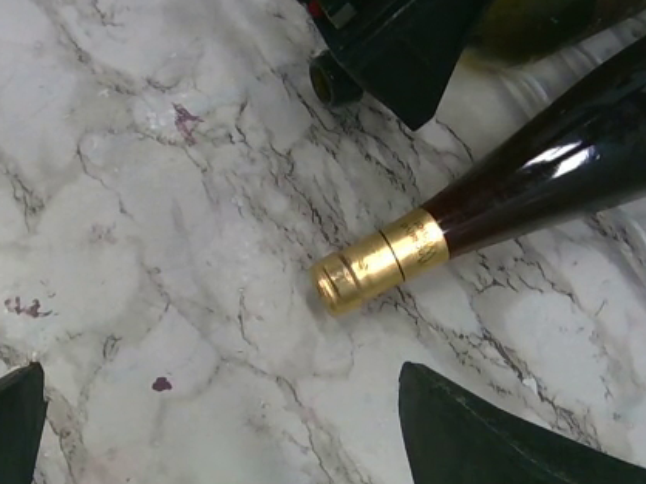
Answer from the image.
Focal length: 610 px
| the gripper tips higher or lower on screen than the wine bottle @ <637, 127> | lower |
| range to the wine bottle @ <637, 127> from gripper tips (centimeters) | 24.3 |
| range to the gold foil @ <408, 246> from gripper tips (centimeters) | 16.4 |
